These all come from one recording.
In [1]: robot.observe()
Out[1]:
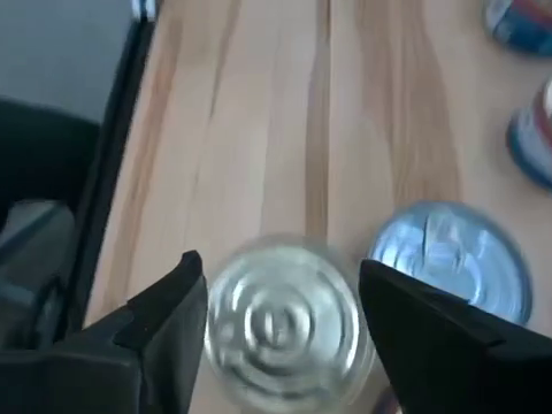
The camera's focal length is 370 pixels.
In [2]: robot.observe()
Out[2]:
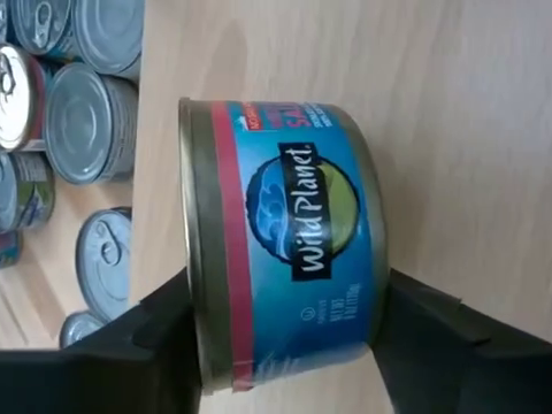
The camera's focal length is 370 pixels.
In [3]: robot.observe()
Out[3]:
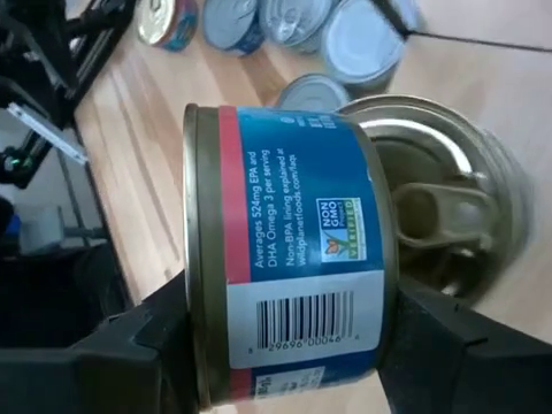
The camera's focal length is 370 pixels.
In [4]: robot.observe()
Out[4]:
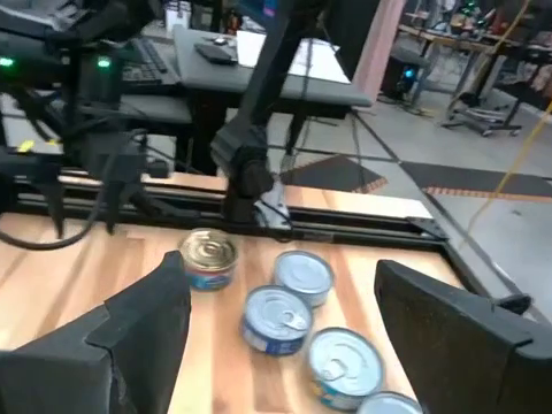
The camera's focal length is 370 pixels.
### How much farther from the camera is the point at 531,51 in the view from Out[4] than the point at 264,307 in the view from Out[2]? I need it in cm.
402.9 cm

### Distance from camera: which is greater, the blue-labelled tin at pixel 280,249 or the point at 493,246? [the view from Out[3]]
the point at 493,246

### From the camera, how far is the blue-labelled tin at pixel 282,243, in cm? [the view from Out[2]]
~8.0 cm

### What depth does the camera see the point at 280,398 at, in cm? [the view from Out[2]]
~17.5 cm

